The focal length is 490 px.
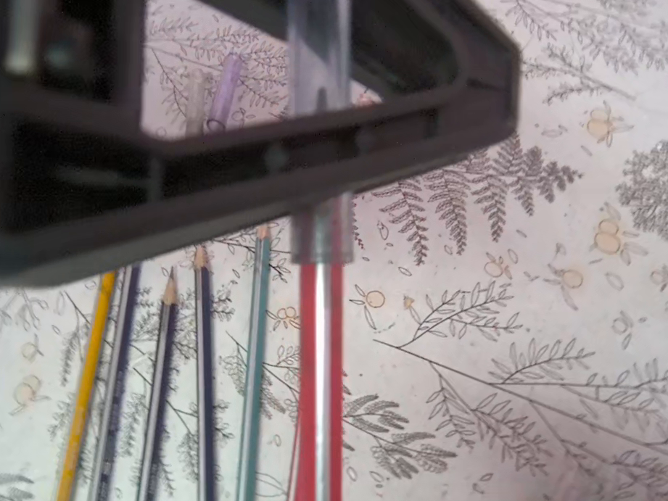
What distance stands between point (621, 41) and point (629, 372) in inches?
6.81

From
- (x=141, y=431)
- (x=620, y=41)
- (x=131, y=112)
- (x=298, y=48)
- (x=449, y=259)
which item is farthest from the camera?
(x=620, y=41)

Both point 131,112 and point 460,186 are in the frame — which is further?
point 460,186

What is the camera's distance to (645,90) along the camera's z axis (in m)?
0.267

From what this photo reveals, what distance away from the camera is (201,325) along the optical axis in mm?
224

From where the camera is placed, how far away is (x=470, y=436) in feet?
0.650

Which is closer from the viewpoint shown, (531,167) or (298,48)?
(298,48)

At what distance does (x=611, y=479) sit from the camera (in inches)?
7.35

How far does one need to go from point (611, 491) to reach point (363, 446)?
0.097 meters

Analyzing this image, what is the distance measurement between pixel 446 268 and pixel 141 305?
14.9 cm

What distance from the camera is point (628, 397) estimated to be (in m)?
0.200

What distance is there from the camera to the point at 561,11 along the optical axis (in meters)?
0.295

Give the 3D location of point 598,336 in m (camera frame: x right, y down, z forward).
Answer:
(0.114, 0.035, 0.212)

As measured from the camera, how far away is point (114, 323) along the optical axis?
0.771ft

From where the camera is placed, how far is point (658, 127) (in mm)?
256

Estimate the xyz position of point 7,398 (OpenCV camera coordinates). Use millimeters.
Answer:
(-157, 66, 223)

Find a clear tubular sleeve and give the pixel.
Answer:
(319, 233)

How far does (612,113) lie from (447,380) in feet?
0.520
